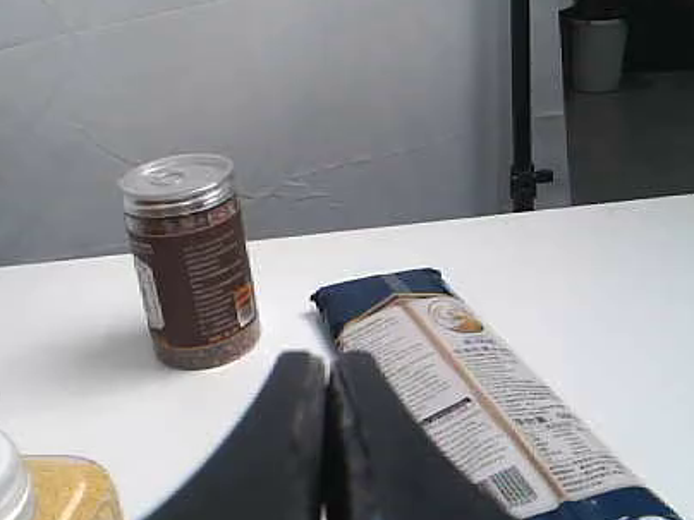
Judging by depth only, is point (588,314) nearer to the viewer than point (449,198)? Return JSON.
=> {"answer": true}
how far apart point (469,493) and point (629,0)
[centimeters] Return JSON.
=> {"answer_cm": 363.5}
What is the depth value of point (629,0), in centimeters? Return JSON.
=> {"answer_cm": 338.0}
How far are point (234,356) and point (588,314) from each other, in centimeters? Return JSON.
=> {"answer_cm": 22.9}
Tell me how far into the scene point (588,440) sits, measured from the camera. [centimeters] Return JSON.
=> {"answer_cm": 40.9}
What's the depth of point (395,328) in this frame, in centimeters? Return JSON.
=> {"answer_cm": 51.8}
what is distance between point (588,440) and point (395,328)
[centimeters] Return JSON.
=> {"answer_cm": 14.4}
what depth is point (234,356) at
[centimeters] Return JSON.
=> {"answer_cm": 54.7}
